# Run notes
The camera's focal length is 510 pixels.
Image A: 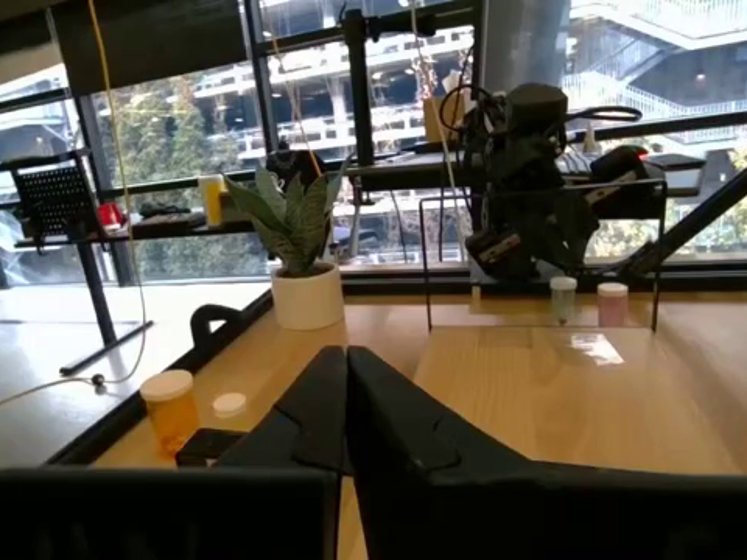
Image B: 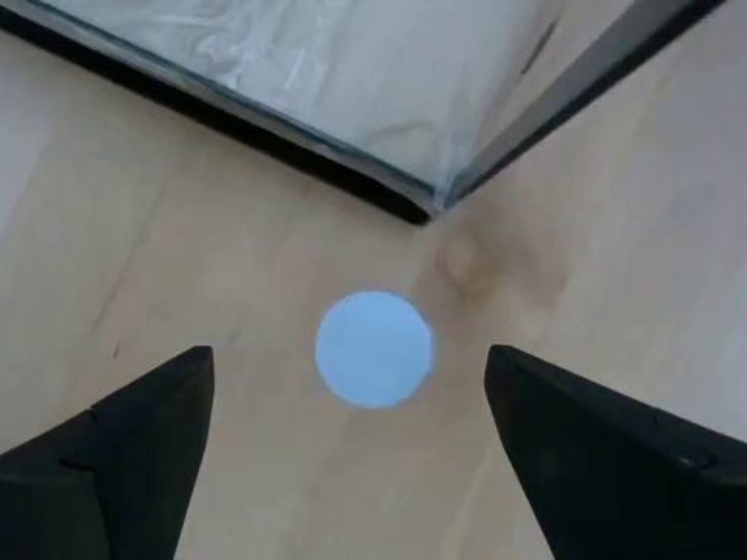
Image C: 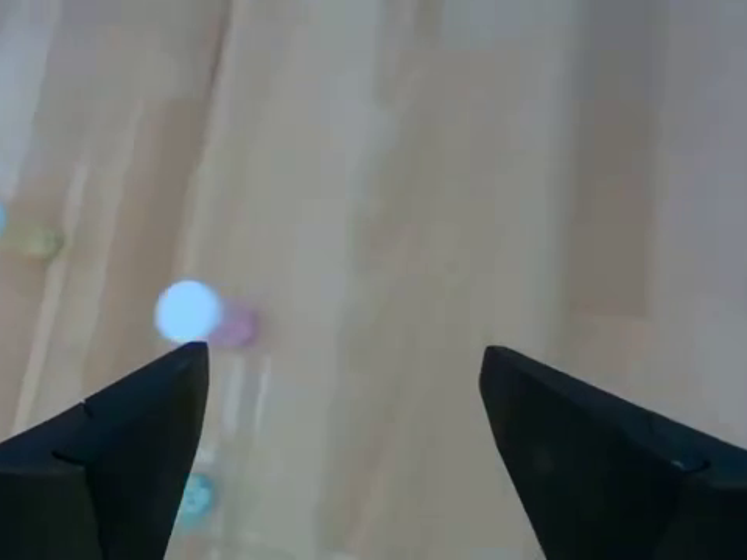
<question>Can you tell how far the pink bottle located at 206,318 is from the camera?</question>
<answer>21.0 centimetres</answer>
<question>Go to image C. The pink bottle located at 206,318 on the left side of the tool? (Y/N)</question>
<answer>Y</answer>
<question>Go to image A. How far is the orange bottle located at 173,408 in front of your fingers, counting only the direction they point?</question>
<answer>27.4 centimetres</answer>
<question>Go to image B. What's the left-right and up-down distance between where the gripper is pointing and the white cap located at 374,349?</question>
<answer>right by 0.6 centimetres, then up by 0.4 centimetres</answer>
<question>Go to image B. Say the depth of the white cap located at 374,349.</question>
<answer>11.2 centimetres</answer>
